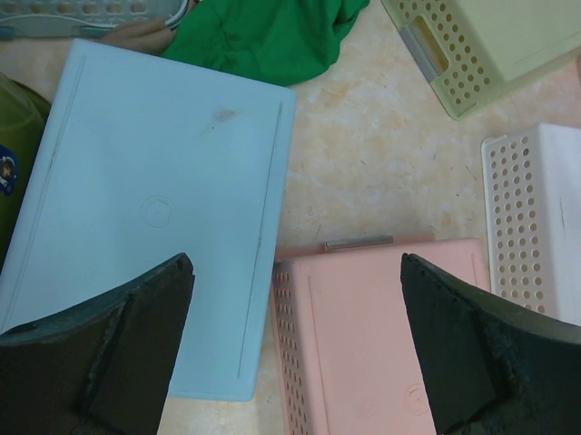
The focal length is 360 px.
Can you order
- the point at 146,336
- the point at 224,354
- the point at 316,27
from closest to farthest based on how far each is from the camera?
the point at 146,336 < the point at 224,354 < the point at 316,27

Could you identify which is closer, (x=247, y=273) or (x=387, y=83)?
(x=247, y=273)

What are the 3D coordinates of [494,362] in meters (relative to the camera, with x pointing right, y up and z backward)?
(0.044, -0.032, -0.078)

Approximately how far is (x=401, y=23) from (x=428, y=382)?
482 millimetres

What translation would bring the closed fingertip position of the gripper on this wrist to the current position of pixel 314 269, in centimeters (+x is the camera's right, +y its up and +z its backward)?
(1.5, -2.4, -15.1)

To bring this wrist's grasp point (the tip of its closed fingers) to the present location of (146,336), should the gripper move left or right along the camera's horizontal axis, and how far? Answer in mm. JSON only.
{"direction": "left", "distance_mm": 45}

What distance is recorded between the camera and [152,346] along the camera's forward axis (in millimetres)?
108

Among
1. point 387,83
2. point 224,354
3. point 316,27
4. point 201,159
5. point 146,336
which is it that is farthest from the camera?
point 387,83

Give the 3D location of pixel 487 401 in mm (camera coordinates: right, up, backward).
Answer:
(44, -43, -81)

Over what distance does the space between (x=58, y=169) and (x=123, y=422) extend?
0.779ft

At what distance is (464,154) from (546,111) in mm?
169

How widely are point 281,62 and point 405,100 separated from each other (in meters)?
0.172

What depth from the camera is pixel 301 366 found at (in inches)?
11.37

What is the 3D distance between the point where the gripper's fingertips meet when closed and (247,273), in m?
0.142

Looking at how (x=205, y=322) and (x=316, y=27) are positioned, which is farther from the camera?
(x=316, y=27)

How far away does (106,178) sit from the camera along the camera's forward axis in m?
0.271

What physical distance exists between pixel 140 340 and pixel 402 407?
267 millimetres

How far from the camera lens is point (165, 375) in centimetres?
11.9

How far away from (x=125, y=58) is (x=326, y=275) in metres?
0.246

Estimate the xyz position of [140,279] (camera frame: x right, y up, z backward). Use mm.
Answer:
(-50, -20, -113)

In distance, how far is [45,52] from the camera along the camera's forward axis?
1.180ft

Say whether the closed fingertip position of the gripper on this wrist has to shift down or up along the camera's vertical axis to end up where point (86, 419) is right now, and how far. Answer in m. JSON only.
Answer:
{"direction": "down", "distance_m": 0.025}

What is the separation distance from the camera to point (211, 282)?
0.904ft

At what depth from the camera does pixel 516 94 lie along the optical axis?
0.501 m

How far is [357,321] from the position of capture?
300 mm

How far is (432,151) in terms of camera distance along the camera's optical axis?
0.450 m

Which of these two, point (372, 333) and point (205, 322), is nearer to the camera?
point (205, 322)
